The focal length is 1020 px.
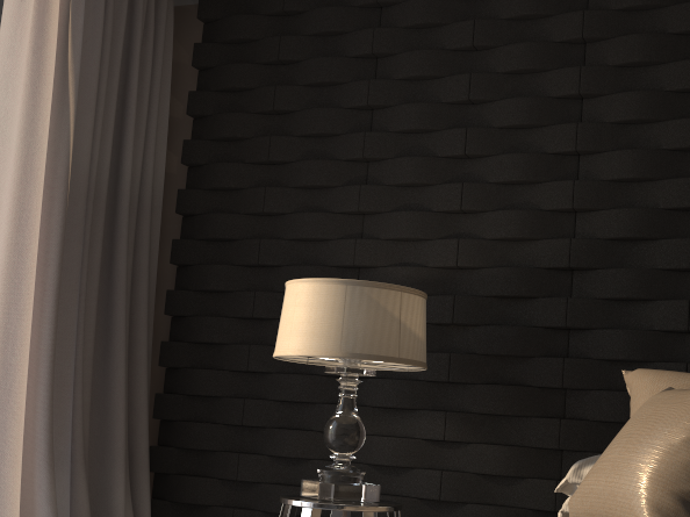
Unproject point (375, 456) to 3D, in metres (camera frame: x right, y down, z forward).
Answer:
(0.11, 0.68, 3.52)

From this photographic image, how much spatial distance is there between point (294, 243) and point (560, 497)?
137 cm

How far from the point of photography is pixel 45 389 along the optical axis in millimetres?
3356

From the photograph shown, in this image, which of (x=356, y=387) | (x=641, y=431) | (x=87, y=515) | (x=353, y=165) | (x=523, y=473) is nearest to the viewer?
(x=641, y=431)

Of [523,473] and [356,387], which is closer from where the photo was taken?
[356,387]

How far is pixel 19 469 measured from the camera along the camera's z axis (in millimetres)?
3275

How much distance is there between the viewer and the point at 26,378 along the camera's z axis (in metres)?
3.32

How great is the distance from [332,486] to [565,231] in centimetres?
117

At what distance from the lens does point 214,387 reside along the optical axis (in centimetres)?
388

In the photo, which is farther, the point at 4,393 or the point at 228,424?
the point at 228,424

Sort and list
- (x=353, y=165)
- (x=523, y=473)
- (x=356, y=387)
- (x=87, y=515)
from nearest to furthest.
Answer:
(x=356, y=387) < (x=523, y=473) < (x=87, y=515) < (x=353, y=165)

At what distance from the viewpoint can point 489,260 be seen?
11.4 feet

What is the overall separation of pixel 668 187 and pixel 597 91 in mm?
422

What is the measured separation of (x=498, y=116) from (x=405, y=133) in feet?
1.19

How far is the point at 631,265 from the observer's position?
326 cm

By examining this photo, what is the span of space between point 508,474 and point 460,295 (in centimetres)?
63

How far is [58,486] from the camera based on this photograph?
3455 mm

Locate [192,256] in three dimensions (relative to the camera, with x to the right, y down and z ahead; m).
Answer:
(-0.58, -0.01, 4.04)

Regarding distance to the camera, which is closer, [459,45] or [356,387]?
[356,387]

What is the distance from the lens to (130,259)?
3.95 metres

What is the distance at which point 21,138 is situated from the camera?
3415mm

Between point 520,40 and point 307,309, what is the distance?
133 cm

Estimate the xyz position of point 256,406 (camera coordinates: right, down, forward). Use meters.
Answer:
(-0.32, 0.54, 3.78)
